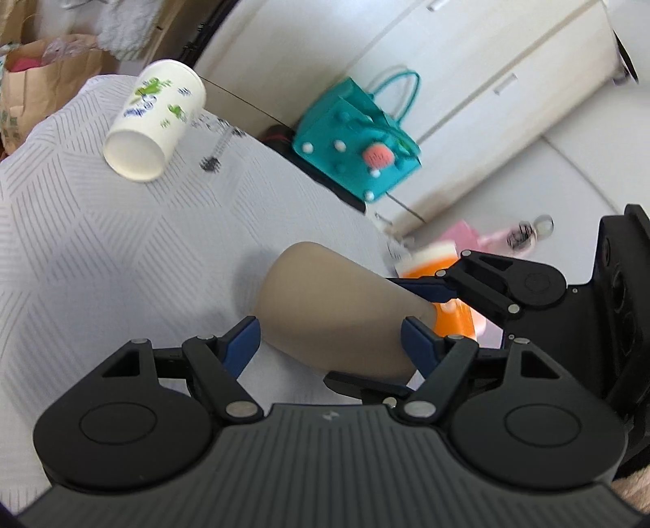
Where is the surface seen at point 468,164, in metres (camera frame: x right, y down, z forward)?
(0.521, -0.327, 1.016)

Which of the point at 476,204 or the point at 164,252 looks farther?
the point at 476,204

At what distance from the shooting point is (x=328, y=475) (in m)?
0.042

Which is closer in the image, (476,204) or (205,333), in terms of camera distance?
(205,333)

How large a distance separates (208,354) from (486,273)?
0.564ft

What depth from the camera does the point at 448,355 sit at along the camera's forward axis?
0.087m

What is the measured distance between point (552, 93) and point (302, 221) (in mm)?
1085

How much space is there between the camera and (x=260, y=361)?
0.191m

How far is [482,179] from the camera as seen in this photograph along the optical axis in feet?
3.558

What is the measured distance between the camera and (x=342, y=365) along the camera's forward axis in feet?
0.513

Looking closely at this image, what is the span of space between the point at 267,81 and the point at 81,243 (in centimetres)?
74.2

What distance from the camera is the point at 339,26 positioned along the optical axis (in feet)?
2.024

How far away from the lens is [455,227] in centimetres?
100.3

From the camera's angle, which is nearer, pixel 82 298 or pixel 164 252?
pixel 82 298

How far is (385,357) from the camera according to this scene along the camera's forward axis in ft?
0.494

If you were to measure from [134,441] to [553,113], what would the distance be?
1.311 metres

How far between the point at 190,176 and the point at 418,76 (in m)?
0.731

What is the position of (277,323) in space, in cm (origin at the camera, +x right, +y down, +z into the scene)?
(-2.8, 3.9, 16.3)

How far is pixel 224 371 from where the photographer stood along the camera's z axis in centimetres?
7.7

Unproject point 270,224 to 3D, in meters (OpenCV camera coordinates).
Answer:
(-0.053, -0.025, 0.273)

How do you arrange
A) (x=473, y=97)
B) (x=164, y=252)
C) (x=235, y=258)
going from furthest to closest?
(x=473, y=97), (x=235, y=258), (x=164, y=252)

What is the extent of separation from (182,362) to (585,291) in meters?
0.197

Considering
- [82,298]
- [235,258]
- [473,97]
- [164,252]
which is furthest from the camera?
[473,97]
